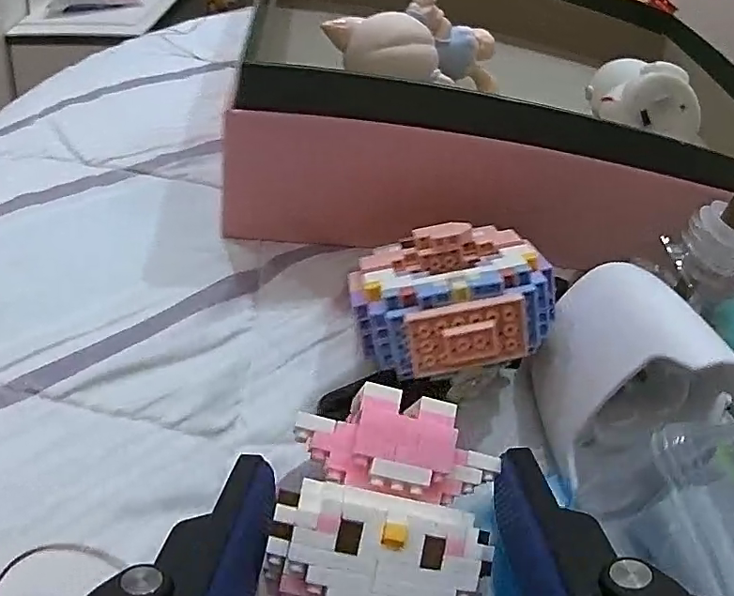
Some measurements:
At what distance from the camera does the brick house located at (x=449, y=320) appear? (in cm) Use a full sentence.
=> The brick house located at (x=449, y=320) is at a depth of 13.0 centimetres.
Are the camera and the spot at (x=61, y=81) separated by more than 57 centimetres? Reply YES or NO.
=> NO
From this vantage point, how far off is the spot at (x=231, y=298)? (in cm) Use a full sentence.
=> From the lens, the spot at (x=231, y=298) is about 16.0 centimetres away.
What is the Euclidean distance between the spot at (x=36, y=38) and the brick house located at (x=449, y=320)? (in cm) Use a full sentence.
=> The brick house located at (x=449, y=320) lies at a distance from the spot at (x=36, y=38) of about 108.9 centimetres.
